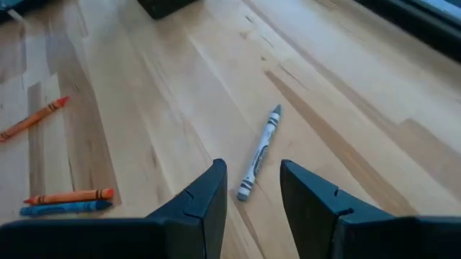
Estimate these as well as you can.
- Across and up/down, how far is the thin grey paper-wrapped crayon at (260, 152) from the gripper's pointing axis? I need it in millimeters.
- Right by 11mm; down by 33mm.
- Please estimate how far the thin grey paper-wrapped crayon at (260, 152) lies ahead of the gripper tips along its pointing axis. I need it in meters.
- 0.084m.
